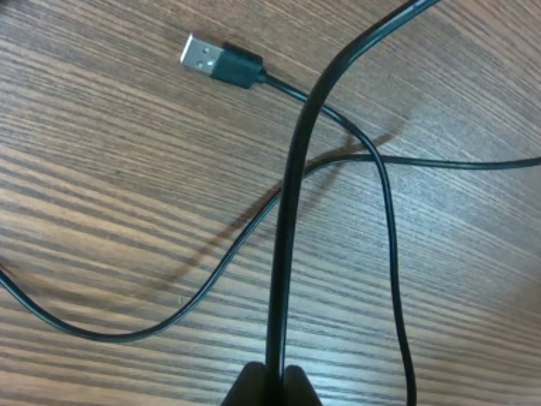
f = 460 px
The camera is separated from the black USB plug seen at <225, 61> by 0.173 m.
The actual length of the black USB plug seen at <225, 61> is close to 0.032 m.
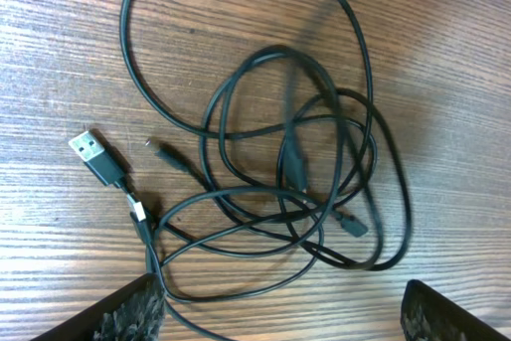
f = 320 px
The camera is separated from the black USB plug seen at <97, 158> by 0.170 m.
